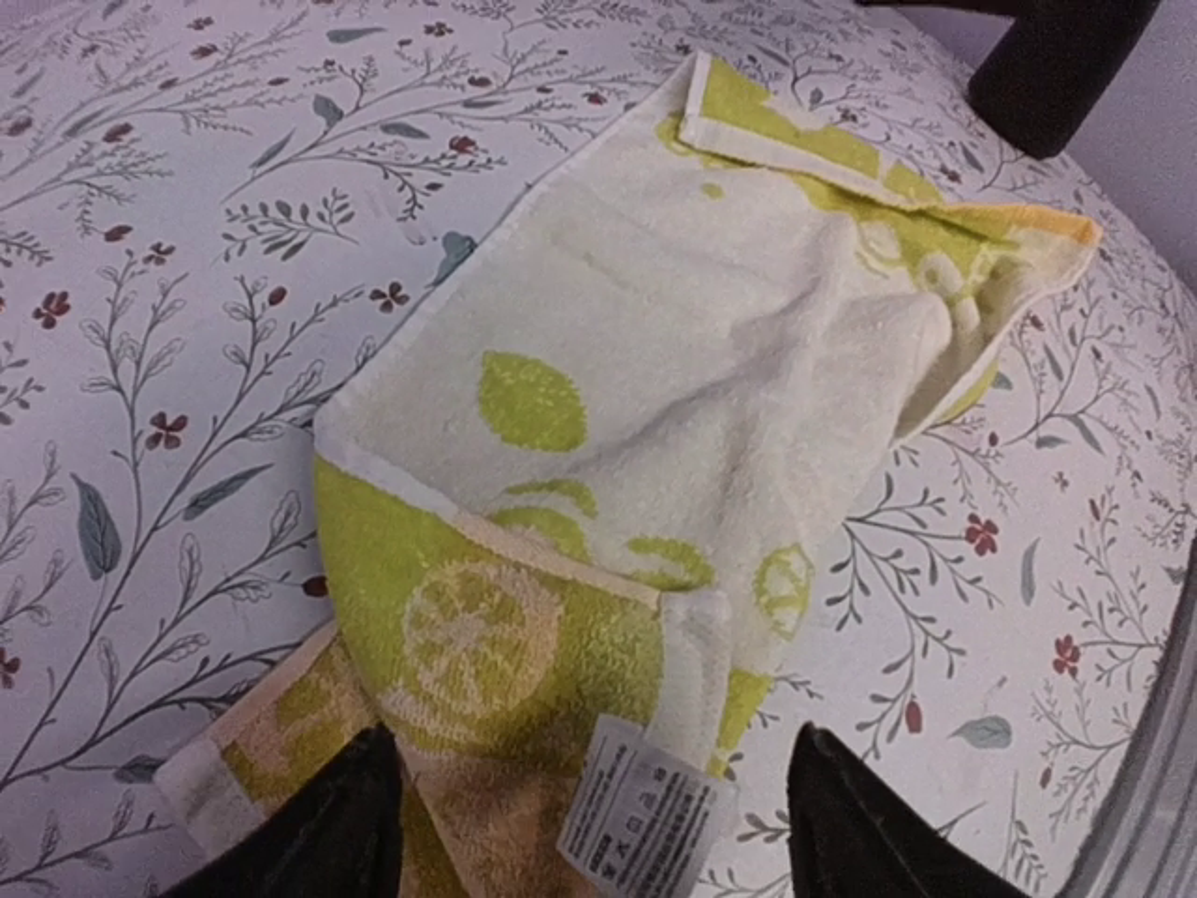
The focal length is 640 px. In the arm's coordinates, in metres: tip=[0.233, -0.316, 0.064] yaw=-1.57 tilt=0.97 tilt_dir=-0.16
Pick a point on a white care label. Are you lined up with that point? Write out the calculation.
White care label: at (646, 822)
Where the gripper would land if lowered vertically: (556, 763)
Gap right in the image ≈ 0.012 m
Gap up in the image ≈ -0.011 m
Image right, in the arm's axes = (cos(yaw), sin(yaw)) = (cos(-1.57), sin(-1.57)) = (0.001, -1.000)
Image up, in the arm's axes = (-sin(yaw), cos(yaw)) = (1.000, 0.001)
Move = gap right · image right + gap up · image up = 0.012 · (0.001, -1.000) + (-0.011) · (1.000, 0.001) = (-0.011, -0.012) m
Goal = tip + move = (0.233, -0.316) + (-0.011, -0.012) = (0.222, -0.328) m
Length of the move = √((-0.011)² + (-0.012)²) = 0.016 m
Lined up (within 0.02 m)? 0.016 < 0.02, so yes
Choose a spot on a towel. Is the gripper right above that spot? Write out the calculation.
Towel: at (588, 476)
Where the gripper would land if lowered vertically: (556, 763)
Gap right in the image ≈ 0.009 m
Gap up in the image ≈ 0.076 m
Image right, in the arm's axes = (cos(yaw), sin(yaw)) = (cos(-1.57), sin(-1.57)) = (0.001, -1.000)
Image up, in the arm's axes = (-sin(yaw), cos(yaw)) = (1.000, 0.001)
Move = gap right · image right + gap up · image up = 0.009 · (0.001, -1.000) + 0.076 · (1.000, 0.001) = (0.076, -0.009) m
Goal = tip + move = (0.233, -0.316) + (0.076, -0.009) = (0.309, -0.325) m
Length of the move = √(0.076² + (-0.009)²) = 0.077 m
Lined up (within 0.02 m)? 0.077 ≥ 0.02, so no
